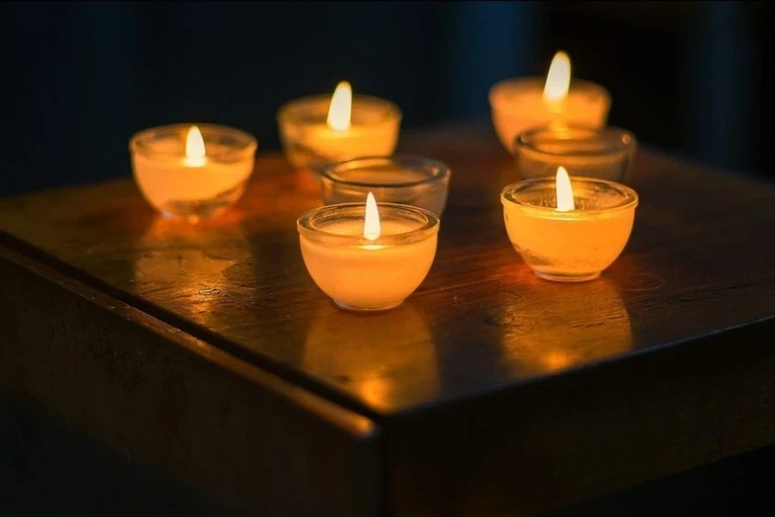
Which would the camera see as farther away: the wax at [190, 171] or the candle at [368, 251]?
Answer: The wax
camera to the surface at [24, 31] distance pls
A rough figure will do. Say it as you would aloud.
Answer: One hundred sixteen centimetres
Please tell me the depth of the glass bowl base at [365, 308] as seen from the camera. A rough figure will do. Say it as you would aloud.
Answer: Seventy-eight centimetres
